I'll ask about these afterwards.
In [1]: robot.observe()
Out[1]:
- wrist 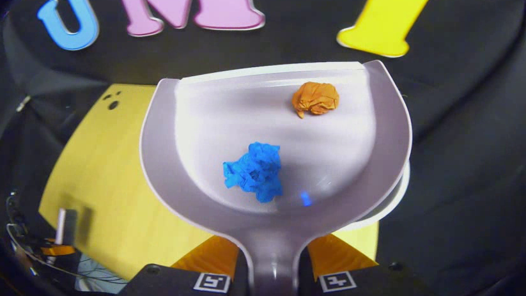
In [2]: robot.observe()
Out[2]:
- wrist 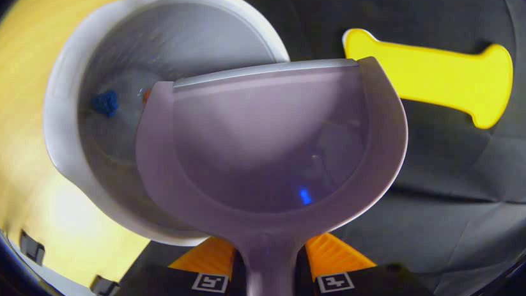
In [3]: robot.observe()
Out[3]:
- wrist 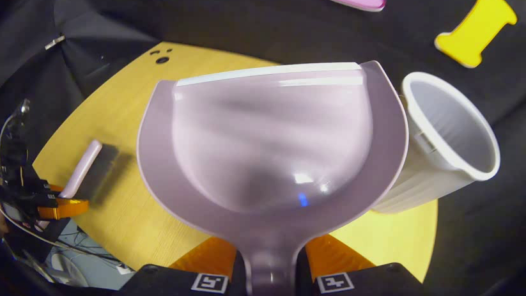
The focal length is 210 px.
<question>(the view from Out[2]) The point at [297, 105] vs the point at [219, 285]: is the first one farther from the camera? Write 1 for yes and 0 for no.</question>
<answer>1</answer>
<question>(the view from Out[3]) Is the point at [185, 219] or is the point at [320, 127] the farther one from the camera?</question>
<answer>the point at [320, 127]</answer>
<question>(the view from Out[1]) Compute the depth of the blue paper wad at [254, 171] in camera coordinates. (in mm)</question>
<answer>approximately 156 millimetres</answer>
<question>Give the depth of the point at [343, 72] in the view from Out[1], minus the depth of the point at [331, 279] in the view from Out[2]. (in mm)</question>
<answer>90 millimetres</answer>
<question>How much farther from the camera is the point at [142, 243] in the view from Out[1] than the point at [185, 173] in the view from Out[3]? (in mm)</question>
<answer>124 millimetres</answer>
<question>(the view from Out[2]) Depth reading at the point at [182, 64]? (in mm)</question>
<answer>approximately 179 millimetres</answer>
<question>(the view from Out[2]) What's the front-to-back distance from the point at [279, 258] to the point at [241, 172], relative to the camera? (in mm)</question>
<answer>approximately 58 millimetres</answer>
